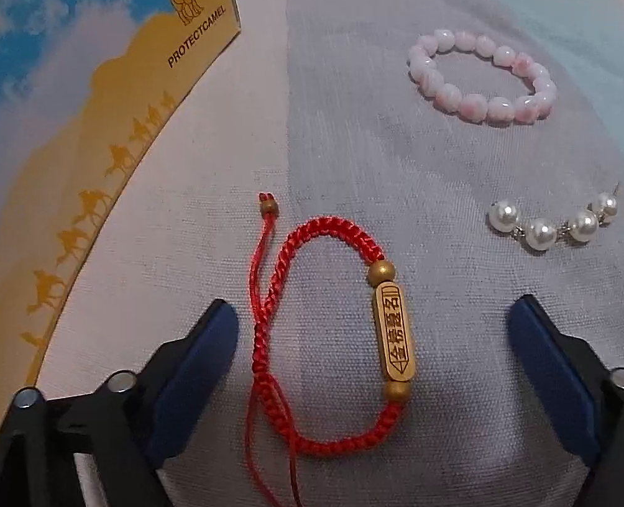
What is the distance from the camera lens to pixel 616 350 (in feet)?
0.32

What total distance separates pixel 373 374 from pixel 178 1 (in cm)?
17.5

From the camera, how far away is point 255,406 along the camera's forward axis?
0.11 m

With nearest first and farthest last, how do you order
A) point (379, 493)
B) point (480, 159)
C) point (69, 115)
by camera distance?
point (379, 493) → point (69, 115) → point (480, 159)

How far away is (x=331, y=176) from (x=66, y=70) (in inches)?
4.31

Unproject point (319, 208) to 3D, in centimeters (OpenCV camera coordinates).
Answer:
(0.3, -1.6, 13.5)

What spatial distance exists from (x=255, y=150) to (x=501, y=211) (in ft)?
0.32

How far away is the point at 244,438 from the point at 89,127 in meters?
0.12

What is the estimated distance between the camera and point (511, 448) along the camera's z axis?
91 millimetres

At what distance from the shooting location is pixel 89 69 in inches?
4.51

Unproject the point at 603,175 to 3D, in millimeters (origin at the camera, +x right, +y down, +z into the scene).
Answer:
(123, -30, 125)

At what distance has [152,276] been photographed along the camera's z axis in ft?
0.43

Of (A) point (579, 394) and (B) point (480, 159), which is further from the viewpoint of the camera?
(B) point (480, 159)

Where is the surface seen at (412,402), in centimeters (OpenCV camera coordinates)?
(2.7, 4.4, 10.2)

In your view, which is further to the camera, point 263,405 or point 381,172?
point 381,172

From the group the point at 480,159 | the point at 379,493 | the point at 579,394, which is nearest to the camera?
the point at 579,394

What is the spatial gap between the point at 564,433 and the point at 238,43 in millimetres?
232

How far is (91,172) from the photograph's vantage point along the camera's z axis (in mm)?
132

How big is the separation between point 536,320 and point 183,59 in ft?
0.60

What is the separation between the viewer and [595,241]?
0.376 feet

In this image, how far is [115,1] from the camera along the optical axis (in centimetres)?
11.1

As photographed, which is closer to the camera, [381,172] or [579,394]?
[579,394]

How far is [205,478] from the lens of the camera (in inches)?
3.87
